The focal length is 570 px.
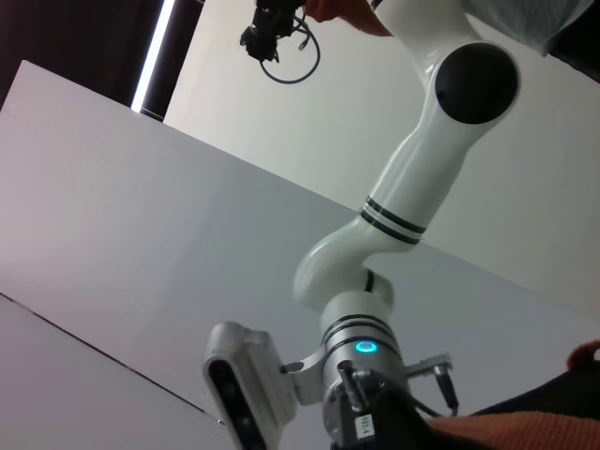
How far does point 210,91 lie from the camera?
1.826 m

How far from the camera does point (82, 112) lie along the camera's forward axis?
0.972 m

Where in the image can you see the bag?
(552, 398)

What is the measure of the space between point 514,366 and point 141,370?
0.565m

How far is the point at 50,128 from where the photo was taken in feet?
3.221

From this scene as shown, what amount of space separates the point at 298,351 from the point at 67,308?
0.396 m

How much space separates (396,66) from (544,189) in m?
0.548

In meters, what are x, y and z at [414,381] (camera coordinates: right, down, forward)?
(0.176, 0.224, 0.837)

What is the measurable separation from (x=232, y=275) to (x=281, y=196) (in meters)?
0.147

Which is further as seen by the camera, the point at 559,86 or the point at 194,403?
the point at 559,86

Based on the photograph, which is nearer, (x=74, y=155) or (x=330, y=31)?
(x=74, y=155)

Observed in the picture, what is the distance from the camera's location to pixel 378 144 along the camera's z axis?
5.540 ft

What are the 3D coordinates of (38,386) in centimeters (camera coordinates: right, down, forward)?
(-35.7, 22.3, 80.8)

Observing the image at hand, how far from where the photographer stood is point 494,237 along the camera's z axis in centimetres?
160.3

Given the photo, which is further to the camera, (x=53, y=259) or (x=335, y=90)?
(x=335, y=90)

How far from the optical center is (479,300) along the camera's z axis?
821 mm

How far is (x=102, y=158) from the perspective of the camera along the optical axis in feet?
3.140

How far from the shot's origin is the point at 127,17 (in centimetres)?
287.4
